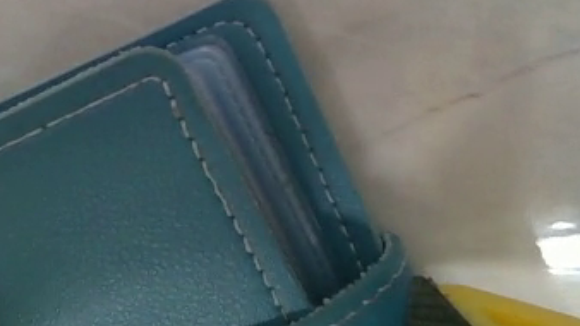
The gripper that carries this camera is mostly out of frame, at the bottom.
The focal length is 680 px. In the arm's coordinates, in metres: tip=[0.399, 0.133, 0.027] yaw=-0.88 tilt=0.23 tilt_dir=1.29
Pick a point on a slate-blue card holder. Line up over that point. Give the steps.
Slate-blue card holder: pixel (114, 237)
Where the gripper would land: (201, 321)
Error right in the image ≈ -0.011 m
Error up in the image ≈ 0.014 m
Image right, in the arm's axes = (cos(yaw), sin(yaw)) = (cos(-0.88), sin(-0.88)) = (0.637, -0.771)
Image up, in the arm's axes = (-sin(yaw), cos(yaw)) = (0.771, 0.637)
Move = error right * image right + error up * image up = -0.011 * (0.637, -0.771) + 0.014 * (0.771, 0.637) = (0.004, 0.017) m
Goal = tip + move = (0.399, 0.133) + (0.004, 0.017) = (0.403, 0.150) m
Length of the move = sqrt(0.004^2 + 0.017^2) = 0.017 m
Lined up to begin with (within 0.02 m)? 0.017 < 0.02, so yes
